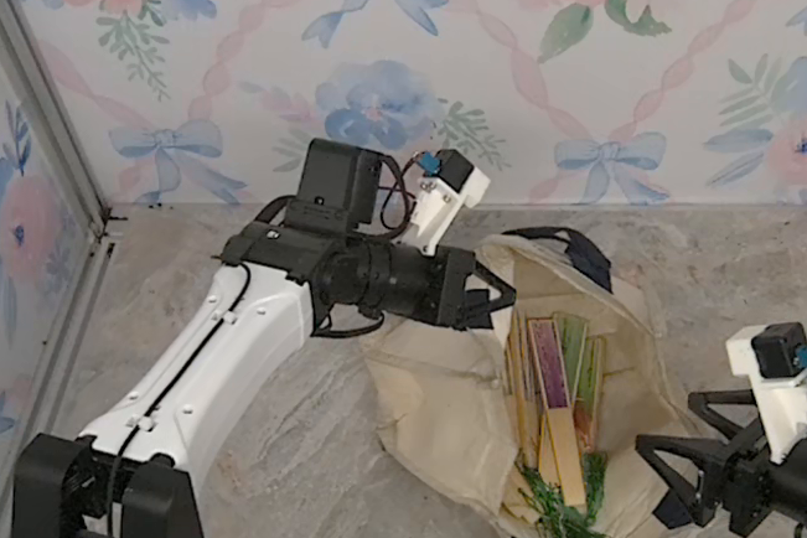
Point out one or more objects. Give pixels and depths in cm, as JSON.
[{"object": "green fan in bag", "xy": [573, 531], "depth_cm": 92.2}]
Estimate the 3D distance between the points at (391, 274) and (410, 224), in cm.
5.5
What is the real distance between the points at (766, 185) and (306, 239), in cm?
78.5
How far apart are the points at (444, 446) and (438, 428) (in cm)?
2.1
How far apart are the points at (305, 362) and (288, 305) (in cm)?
48.4
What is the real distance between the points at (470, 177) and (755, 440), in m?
0.32
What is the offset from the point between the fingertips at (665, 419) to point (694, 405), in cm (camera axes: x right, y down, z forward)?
2.9, -0.8, 2.3
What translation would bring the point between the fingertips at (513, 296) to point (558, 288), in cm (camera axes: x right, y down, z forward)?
4.0, -0.8, -0.3
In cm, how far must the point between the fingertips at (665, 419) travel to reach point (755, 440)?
9.3
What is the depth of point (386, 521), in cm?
95.8
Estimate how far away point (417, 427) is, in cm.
97.9
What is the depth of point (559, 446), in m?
0.96
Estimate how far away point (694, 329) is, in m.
1.12
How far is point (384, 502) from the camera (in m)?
0.97
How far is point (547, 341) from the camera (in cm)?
102.1
